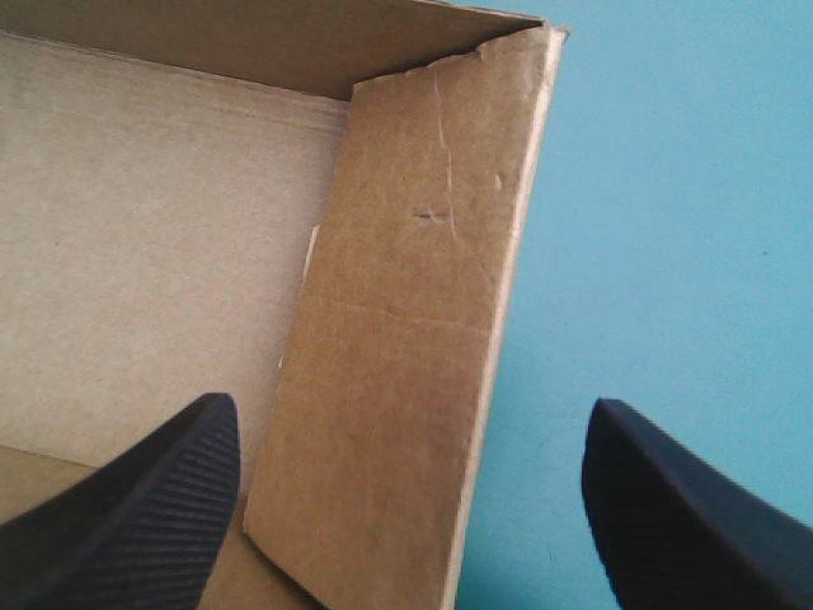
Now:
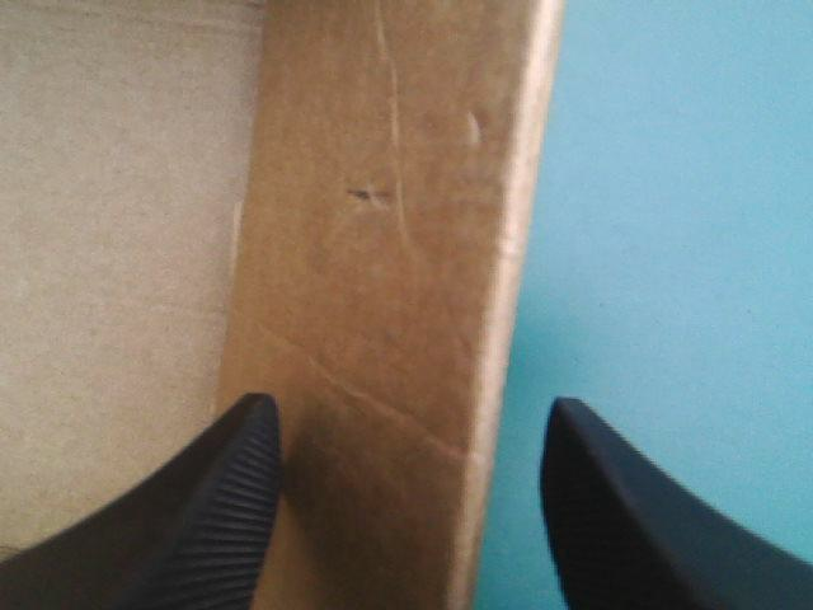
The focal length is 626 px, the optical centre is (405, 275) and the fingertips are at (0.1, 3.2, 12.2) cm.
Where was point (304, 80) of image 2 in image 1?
[381, 155]
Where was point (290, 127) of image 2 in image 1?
[367, 181]
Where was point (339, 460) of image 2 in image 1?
[404, 359]
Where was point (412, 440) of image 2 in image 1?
[458, 333]
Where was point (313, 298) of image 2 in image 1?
[383, 276]
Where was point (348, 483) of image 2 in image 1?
[412, 368]
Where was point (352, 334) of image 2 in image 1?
[415, 290]
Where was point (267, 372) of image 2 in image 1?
[339, 328]
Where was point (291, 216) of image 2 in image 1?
[365, 232]
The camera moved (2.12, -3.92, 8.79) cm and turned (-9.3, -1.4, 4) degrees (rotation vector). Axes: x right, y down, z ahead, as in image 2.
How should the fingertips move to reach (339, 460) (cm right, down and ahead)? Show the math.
Same point in image 1: (404, 359)
Lens distortion: small
Corrected for the turn = (404, 359) rotated by (9.3, 1.4, -4) degrees = (422, 256)
Disparity in y = 256 - 460 = -204 px
Pixels from centre = 256 - 275 = -19 px
Depth = (focal length * move down - pixels from centre * move ahead) / disparity = (626 * (-3.92) - (-19) * 8.79) / (-204) = (-2453.92 - (-167.01)) / (-204) = -2286.91 / (-204) = 11.2 cm
Right of the camera = (x - centre x) * depth / focal length = (339 - 405) * 11.2 / 626 = -1.2 cm
Down from the camera = (y - centre y) * depth / focal length = (460 - 275) * 11.2 / 626 = 3.3 cm
From the fingertips = (right, down, depth) - fingertips = (-1.2, 3.3, 11.2) - (0.1, 3.2, 12.2) = (-1.3, 0.1, -1.0) cm
Between the fingers? yes
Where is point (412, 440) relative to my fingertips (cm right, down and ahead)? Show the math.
Same point in image 1: (458, 333)
Lens distortion: small
Corrected for the turn = (458, 333) rotated by (9.3, 1.4, -4) degrees = (474, 227)
Disparity in y = 227 - 440 = -213 px
Pixels from centre = 227 - 275 = -48 px
Depth = (focal length * move down - pixels from centre * move ahead) / disparity = (626 * (-3.92) - (-48) * 8.79) / (-213) = (-2453.92 - (-421.92)) / (-213) = -2032 / (-213) = 9.5 cm
Right of the camera = (x - centre x) * depth / focal length = (412 - 405) * 9.5 / 626 = 0.1 cm
Down from the camera = (y - centre y) * depth / focal length = (440 - 275) * 9.5 / 626 = 2.5 cm
From the fingertips = (right, down, depth) - fingertips = (0.1, 2.5, 9.5) - (0.1, 3.2, 12.2) = (0.0, -0.7, -2.7) cm
Between the fingers? maybe
